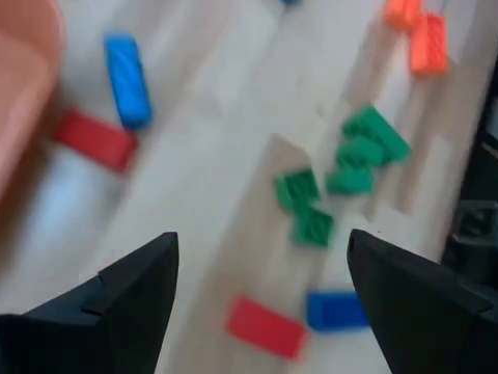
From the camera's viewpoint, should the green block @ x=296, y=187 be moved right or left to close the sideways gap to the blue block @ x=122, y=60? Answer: left
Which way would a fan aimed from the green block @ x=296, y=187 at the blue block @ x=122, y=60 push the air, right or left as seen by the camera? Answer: left
